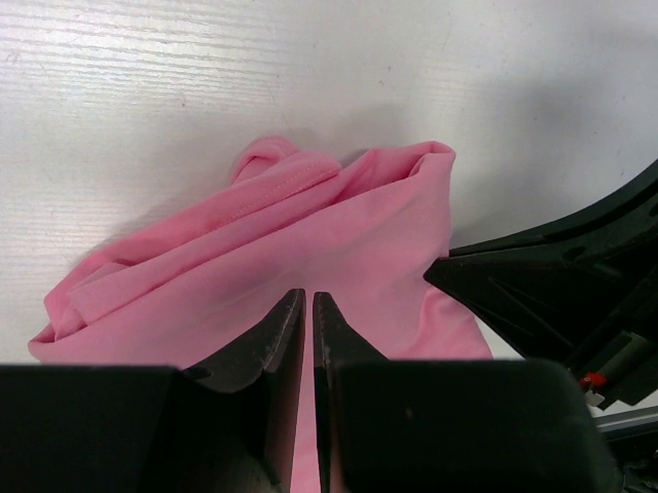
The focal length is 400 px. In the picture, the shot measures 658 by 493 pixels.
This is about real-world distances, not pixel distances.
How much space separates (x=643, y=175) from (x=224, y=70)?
0.190 metres

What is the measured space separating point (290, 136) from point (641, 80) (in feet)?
0.785

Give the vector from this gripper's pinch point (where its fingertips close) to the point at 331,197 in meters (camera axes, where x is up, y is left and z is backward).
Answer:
(0.043, -0.009, -0.044)

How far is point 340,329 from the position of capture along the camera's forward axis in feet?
0.339

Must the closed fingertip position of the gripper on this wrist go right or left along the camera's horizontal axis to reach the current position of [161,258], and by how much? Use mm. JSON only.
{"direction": "left", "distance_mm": 67}

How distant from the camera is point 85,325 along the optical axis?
0.587 feet

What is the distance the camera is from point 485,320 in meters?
0.210

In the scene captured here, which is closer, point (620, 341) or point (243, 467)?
point (243, 467)

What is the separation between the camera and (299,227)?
0.186m

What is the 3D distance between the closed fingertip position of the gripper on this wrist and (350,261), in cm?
5.5

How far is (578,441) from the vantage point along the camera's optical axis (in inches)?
1.20

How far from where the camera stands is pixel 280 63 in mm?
193

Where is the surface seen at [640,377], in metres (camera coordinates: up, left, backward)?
(-0.048, -0.122, -0.153)

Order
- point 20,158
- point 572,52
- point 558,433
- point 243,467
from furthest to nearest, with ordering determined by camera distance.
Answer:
point 572,52
point 20,158
point 243,467
point 558,433

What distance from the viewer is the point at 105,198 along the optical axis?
0.621ft

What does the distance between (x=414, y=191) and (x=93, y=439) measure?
176 millimetres

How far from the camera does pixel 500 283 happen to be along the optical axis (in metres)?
0.195

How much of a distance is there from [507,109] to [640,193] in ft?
0.332

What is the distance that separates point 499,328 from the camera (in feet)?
0.674

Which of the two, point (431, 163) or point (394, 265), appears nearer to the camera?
point (431, 163)

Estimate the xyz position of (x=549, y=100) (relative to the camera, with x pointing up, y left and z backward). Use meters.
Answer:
(0.095, -0.139, -0.246)

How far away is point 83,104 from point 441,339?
0.233 m

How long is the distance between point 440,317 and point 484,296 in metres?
0.051

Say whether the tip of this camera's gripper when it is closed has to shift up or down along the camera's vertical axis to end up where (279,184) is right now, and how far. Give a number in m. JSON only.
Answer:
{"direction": "up", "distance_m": 0.049}

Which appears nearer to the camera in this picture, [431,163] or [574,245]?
[574,245]

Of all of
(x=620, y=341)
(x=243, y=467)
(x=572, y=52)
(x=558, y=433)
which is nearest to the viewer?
(x=558, y=433)

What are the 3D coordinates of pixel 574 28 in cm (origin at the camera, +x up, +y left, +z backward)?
(13.3, -14.7, -23.5)
